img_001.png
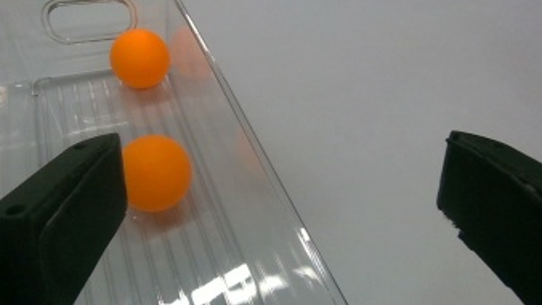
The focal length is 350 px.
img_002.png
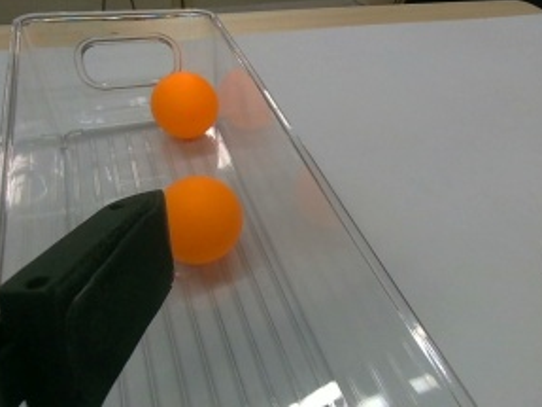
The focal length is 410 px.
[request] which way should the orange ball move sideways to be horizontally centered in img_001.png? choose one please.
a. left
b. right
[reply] b
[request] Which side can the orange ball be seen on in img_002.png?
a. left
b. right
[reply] a
